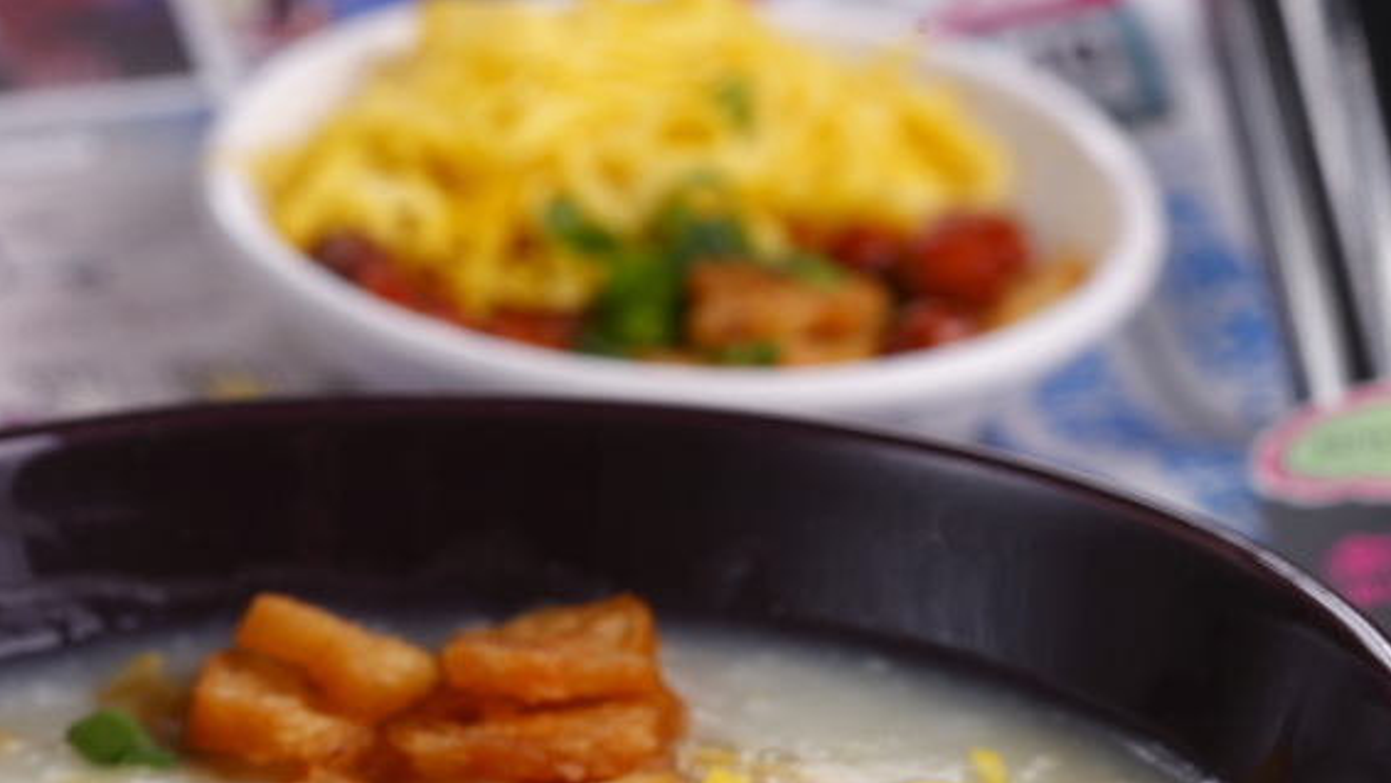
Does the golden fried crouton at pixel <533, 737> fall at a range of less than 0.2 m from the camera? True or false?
false
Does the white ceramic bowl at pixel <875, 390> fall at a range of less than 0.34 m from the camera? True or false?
false
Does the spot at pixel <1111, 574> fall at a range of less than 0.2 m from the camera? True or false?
false
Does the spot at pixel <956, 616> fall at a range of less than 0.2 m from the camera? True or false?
false
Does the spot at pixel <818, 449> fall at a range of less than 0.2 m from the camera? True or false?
false
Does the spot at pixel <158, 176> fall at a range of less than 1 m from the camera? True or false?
true
